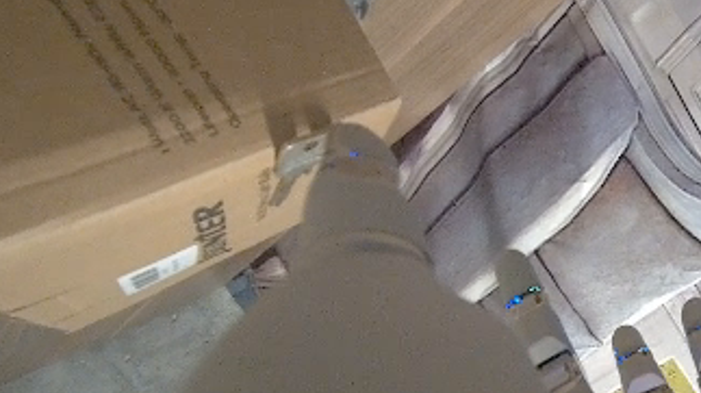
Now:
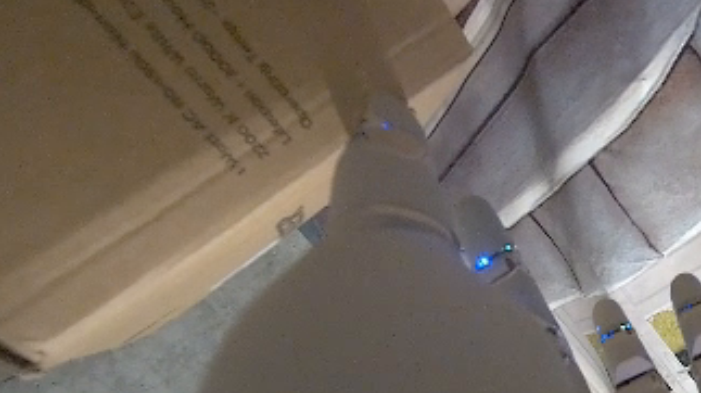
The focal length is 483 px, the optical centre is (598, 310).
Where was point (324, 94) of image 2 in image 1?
[256, 104]
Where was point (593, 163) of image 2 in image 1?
[538, 253]
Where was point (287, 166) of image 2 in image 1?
[210, 154]
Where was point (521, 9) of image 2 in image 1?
[480, 119]
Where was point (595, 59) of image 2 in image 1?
[543, 162]
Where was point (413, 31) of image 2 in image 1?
[344, 70]
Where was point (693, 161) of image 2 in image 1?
[629, 256]
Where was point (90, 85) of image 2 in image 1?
[41, 60]
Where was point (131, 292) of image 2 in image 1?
[31, 233]
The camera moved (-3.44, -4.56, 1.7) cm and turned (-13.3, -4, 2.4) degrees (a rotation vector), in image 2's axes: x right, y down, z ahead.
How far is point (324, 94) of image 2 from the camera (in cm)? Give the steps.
Match in image 1: (256, 104)
Lens distortion: small, but non-square pixels can throw off triangulation
Depth by eye ~ 15.9 cm
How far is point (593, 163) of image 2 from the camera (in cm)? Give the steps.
Match in image 1: (538, 253)
Lens distortion: small, but non-square pixels can throw off triangulation
Depth by eye ~ 59.1 cm
